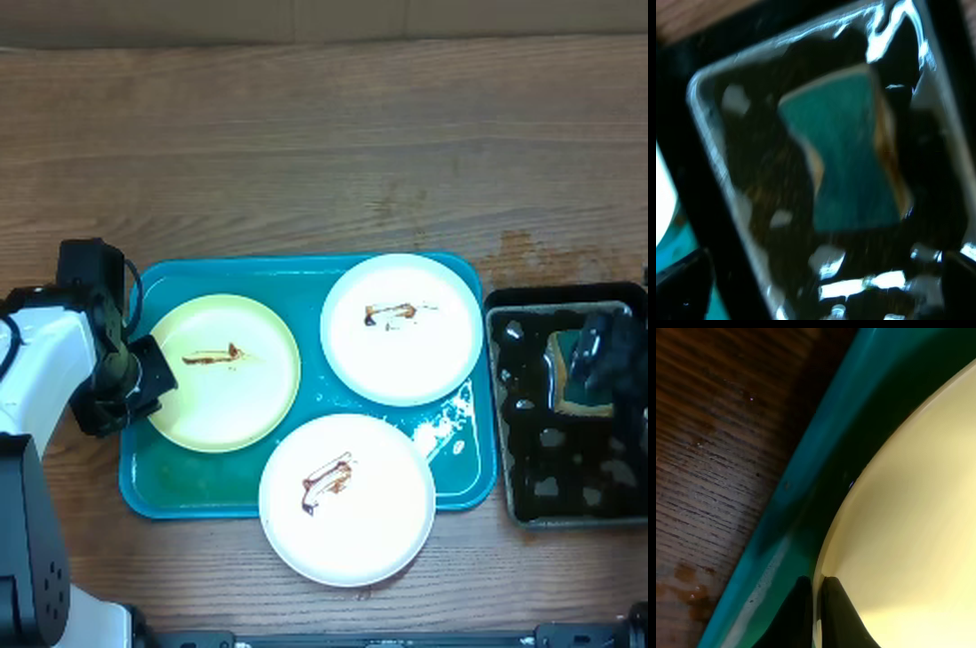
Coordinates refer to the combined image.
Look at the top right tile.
- How should I move, left or right, to get my gripper in line with the sponge at pixel (846, 152)?
- Right, that's it.
- how far the black tray at pixel (664, 98) from gripper fingers
- About 161 mm.
- Estimate depth: the sponge at pixel (846, 152).
- Estimated at 170 mm.
- Where is the sponge at pixel (846, 152) vertically relative to where my hand is pointing, in the wrist camera image?
- Moving 4 mm up aligns it.
